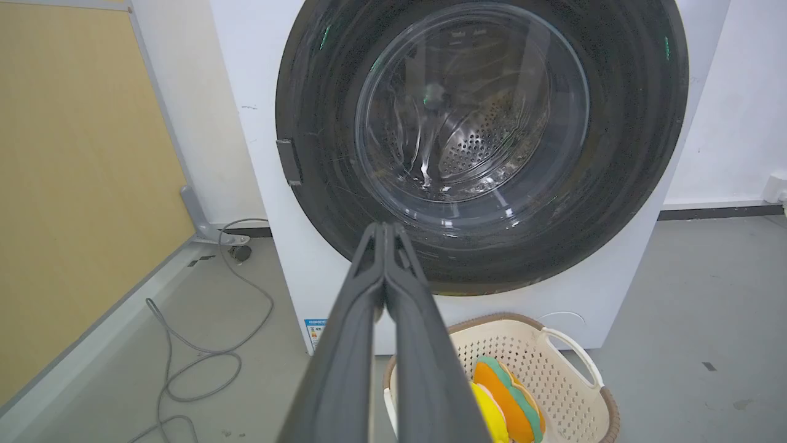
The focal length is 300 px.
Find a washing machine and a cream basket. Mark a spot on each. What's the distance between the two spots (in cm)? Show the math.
Washing machine: pixel (474, 120), depth: about 43.8 cm
Cream basket: pixel (506, 337), depth: about 54.9 cm
Difference in the image plane: about 37.7 cm
Depth difference = 54.9 - 43.8 = 11.1 cm
Total distance = sqrt(difference in the image plane^2 + depth difference^2) = sqrt(37.7^2 + 11.1^2) = 39.3 cm
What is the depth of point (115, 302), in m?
0.78
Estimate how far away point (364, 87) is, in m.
0.39
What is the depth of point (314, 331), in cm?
60.3
